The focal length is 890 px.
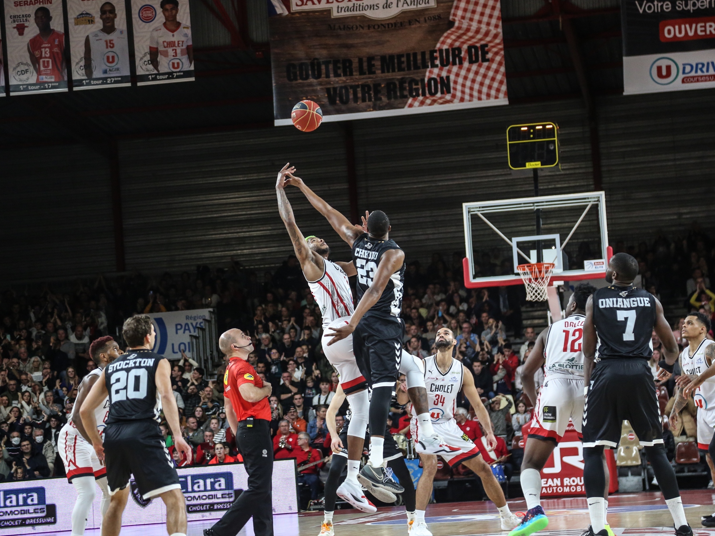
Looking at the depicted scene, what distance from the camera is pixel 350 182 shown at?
86.0 feet

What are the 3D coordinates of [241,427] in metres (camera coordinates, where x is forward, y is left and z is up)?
(9.52, 1.25, -1.71)

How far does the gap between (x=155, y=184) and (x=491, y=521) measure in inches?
727

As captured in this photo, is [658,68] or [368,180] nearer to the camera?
[658,68]

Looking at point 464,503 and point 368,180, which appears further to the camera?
point 368,180

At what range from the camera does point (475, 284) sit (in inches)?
608

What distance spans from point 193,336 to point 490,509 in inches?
476

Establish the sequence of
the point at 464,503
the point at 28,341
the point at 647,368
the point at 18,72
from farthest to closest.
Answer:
the point at 28,341 > the point at 18,72 > the point at 464,503 > the point at 647,368

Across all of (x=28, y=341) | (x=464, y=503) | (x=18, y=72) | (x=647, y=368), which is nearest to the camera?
(x=647, y=368)

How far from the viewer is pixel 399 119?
2604cm

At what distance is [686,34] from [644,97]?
8.28 m

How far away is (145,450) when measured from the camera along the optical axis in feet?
24.1

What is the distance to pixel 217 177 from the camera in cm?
2713

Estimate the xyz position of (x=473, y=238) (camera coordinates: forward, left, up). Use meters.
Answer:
(21.80, -2.85, 0.72)

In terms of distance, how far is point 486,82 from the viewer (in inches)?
680

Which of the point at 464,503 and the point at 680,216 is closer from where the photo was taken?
the point at 464,503

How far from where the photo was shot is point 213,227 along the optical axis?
27101 mm

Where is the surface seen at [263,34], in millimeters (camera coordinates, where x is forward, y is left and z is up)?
(20756, 2195, 5453)

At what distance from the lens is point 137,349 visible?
7.77m

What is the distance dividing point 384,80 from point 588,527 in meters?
11.2

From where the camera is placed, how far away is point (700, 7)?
16.8 m

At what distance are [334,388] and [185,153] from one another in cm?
1190

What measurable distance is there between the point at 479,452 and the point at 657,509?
2.95 meters
